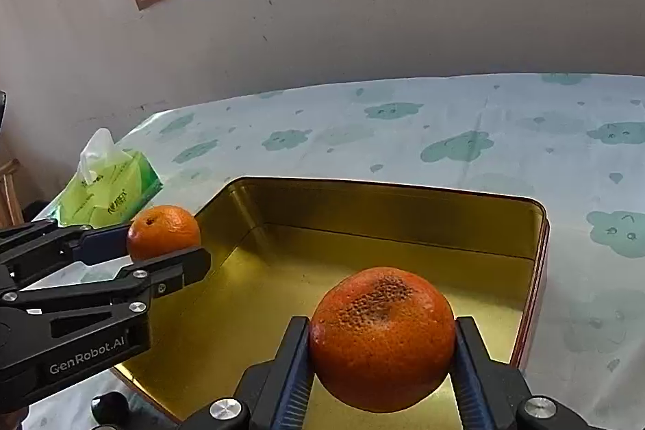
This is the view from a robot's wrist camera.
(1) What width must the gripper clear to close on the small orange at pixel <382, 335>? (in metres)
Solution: Roughly 0.04 metres
